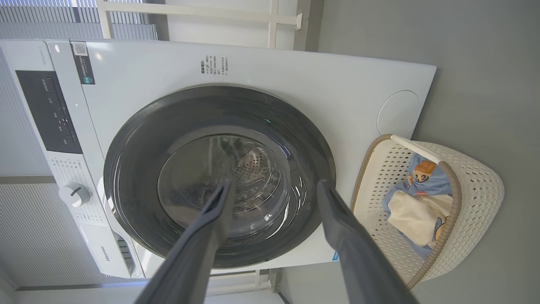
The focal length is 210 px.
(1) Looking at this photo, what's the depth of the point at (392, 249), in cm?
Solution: 47.5
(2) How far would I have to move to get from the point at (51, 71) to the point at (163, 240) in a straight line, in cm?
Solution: 38.8
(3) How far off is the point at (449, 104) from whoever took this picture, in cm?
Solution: 41.4
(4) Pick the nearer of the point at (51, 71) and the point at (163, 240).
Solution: point at (51, 71)
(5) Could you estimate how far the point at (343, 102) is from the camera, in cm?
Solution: 41.8
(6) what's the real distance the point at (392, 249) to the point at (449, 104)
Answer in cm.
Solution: 34.0
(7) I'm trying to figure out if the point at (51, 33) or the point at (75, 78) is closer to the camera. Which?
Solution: point at (75, 78)
